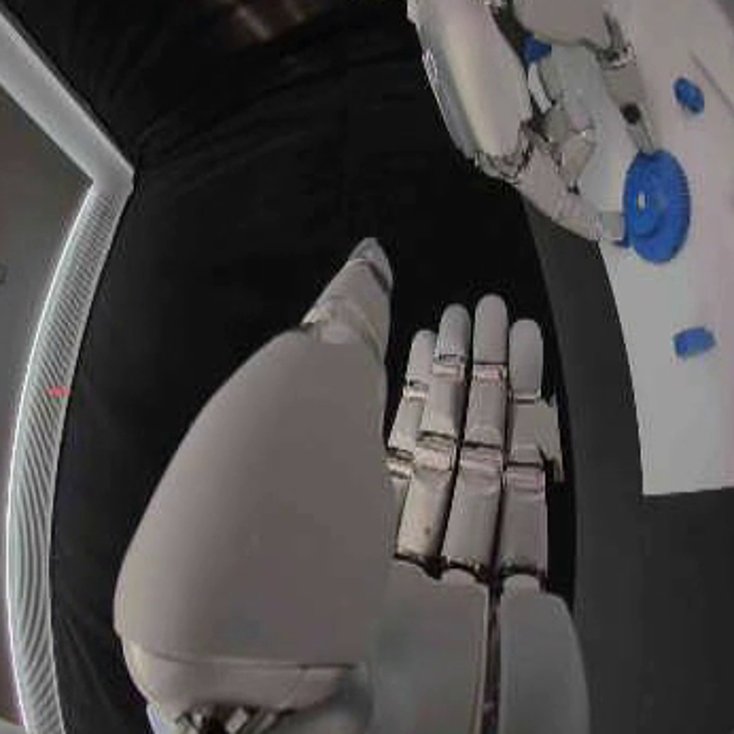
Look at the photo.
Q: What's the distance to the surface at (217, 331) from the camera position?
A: Roughly 0.769 meters.
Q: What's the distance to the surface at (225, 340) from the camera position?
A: Roughly 0.753 meters.
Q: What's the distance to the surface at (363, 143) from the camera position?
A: Roughly 0.849 meters.
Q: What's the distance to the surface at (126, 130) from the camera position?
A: Roughly 0.963 meters.
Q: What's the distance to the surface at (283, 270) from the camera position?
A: Roughly 0.776 meters.
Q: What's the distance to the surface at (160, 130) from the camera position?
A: Roughly 1.039 meters.
